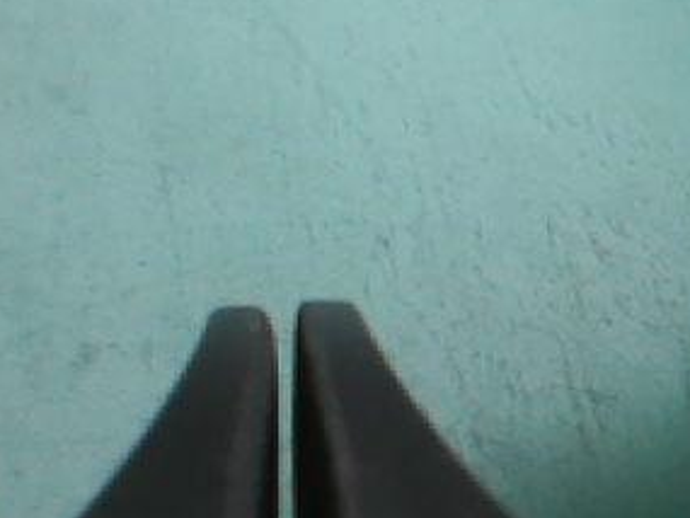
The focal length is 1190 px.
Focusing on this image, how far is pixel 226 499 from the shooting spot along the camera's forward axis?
85 millimetres

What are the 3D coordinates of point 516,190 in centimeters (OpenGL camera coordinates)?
(6.3, 2.6, -44.6)

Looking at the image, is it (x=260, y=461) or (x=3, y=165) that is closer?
(x=260, y=461)

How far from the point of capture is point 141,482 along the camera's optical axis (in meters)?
0.087

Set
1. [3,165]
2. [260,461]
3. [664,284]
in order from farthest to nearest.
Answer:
[664,284] > [3,165] > [260,461]

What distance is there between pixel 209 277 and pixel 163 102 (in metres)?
0.061

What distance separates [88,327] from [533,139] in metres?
0.201

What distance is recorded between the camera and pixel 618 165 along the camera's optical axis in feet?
1.565

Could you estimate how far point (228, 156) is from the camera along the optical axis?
1.269 feet

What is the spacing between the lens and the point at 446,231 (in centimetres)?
42.1

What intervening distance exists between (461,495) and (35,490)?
248 millimetres

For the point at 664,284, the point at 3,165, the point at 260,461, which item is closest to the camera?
the point at 260,461

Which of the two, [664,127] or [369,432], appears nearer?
[369,432]

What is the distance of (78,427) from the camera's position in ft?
1.071

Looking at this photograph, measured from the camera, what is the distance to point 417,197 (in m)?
0.421

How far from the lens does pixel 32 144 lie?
1.161ft

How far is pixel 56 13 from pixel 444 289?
158 millimetres

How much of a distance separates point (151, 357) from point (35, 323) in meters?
0.034

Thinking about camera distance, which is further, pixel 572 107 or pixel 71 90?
pixel 572 107

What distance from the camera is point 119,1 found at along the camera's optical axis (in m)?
0.392

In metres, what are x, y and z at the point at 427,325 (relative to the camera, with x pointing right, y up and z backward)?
(0.027, -0.021, -0.399)

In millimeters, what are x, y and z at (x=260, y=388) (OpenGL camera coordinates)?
(-7, -10, -100)

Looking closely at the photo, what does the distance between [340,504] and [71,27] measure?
31.9cm
